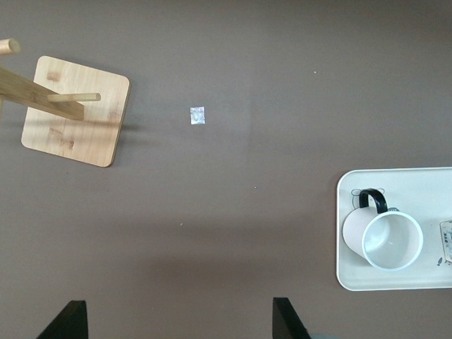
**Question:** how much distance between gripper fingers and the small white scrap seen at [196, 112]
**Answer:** 42.9 cm

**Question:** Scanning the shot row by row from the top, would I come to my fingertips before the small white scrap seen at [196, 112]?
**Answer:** no

